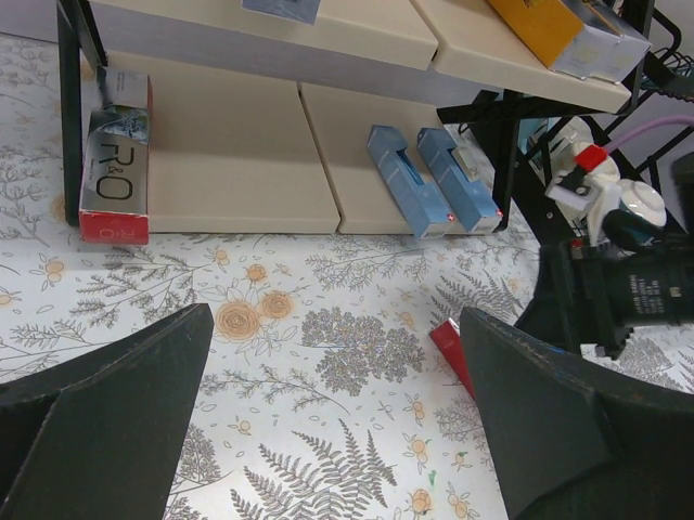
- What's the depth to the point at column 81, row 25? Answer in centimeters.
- 29 centimeters
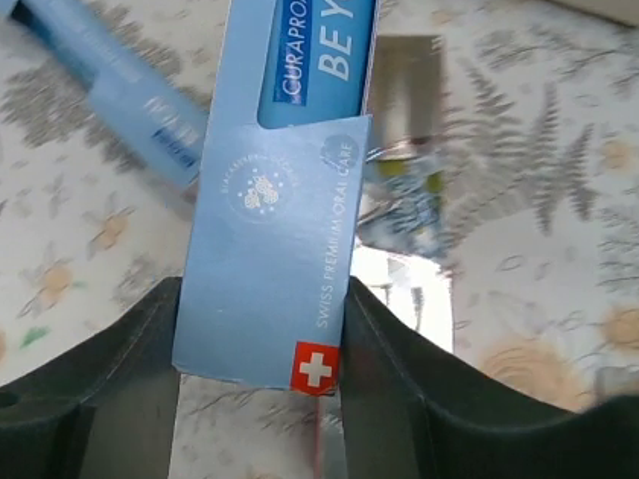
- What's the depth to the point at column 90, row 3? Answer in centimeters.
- 31 centimeters
